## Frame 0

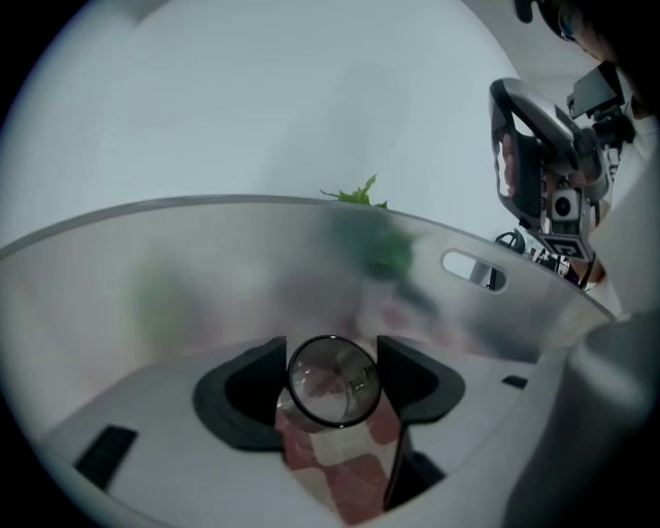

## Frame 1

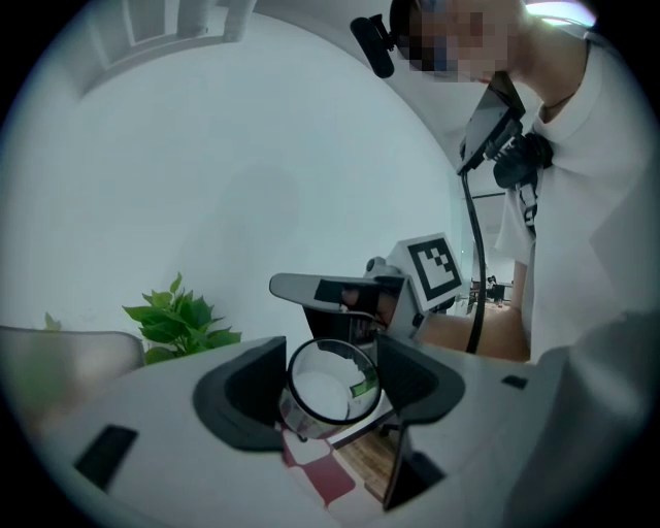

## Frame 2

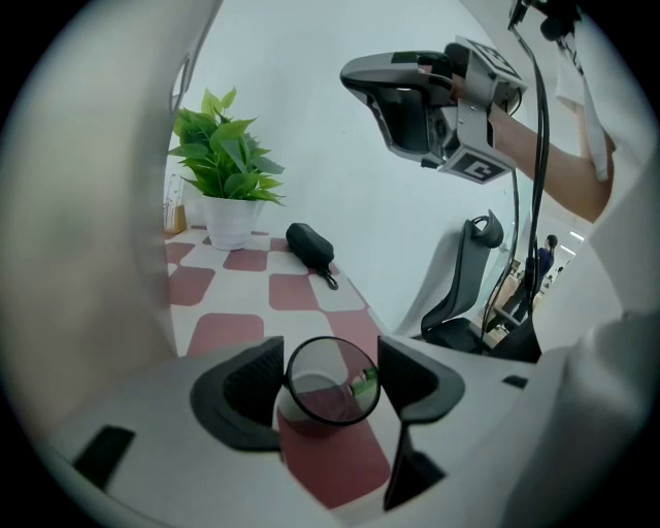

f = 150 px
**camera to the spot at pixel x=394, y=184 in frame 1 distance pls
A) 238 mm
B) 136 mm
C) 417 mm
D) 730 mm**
D

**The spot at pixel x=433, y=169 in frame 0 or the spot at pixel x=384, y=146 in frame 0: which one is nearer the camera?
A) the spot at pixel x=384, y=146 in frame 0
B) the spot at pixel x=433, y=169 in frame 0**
A

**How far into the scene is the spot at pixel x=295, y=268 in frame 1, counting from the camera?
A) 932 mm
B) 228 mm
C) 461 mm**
C

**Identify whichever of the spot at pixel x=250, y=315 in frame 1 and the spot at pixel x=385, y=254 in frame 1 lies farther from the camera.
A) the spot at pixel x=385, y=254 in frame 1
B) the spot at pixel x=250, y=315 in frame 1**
A

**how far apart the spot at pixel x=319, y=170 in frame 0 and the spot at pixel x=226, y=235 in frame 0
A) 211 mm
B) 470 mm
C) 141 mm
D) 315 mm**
D

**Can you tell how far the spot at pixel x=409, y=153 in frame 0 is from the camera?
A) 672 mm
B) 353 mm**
B

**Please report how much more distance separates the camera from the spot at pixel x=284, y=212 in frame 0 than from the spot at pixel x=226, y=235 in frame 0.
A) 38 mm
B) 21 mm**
B

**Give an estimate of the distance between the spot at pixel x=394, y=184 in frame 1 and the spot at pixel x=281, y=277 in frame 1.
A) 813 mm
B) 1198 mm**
A

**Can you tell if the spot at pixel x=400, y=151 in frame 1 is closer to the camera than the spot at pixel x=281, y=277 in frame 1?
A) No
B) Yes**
A

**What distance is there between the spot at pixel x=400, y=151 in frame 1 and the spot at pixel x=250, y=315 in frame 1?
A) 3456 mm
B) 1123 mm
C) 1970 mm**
B

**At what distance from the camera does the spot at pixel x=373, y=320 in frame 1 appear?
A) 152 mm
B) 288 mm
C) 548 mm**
A

